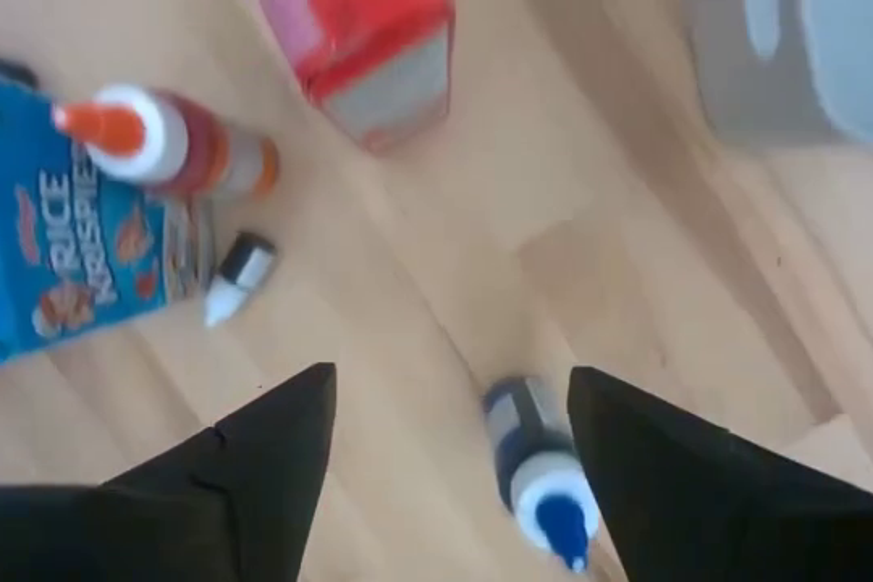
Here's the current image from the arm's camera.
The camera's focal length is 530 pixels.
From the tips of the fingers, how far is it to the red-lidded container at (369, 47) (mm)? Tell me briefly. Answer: The red-lidded container at (369, 47) lies roughly 80 mm from the fingertips.
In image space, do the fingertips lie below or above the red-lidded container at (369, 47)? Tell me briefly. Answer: The fingertips appear below the red-lidded container at (369, 47) in the image.
